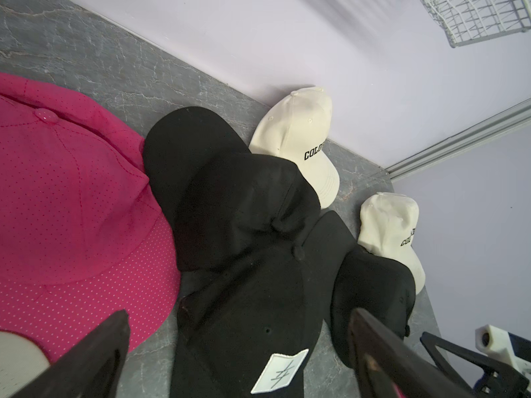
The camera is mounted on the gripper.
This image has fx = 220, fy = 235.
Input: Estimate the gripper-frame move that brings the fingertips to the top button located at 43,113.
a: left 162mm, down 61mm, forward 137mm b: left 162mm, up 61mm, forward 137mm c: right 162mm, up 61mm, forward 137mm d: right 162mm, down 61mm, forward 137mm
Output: b
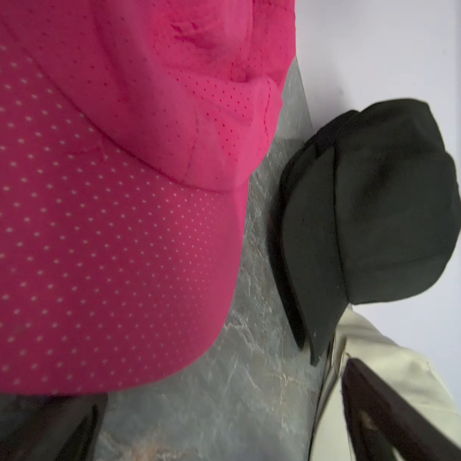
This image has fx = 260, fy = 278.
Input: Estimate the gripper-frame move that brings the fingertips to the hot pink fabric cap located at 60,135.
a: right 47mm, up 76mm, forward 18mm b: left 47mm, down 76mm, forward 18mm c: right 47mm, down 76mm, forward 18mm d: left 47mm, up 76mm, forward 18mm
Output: d
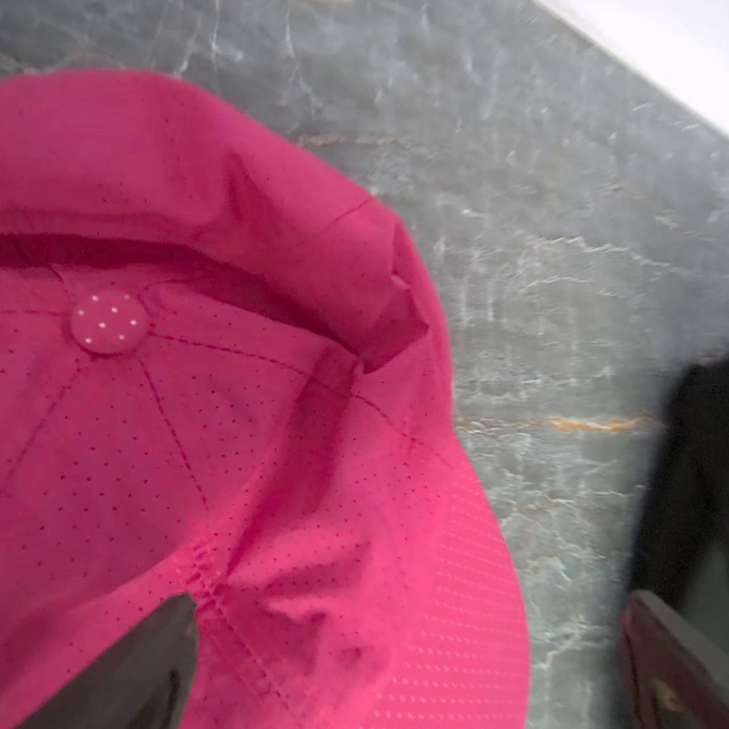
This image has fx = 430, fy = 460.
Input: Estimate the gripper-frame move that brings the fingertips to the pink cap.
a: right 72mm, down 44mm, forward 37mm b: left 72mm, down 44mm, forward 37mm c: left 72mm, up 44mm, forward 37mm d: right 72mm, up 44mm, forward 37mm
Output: c
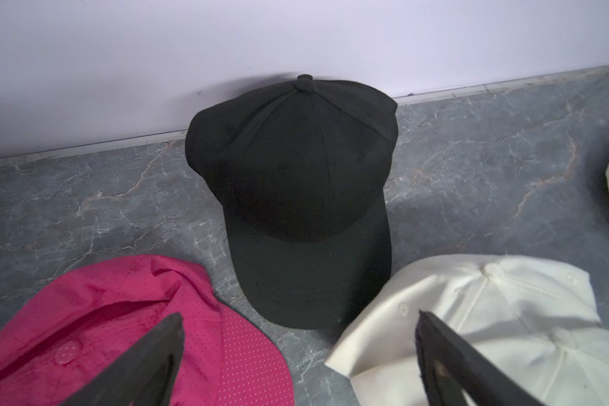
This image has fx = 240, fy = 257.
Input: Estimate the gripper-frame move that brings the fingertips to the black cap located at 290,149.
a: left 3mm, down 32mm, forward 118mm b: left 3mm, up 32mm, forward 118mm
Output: b
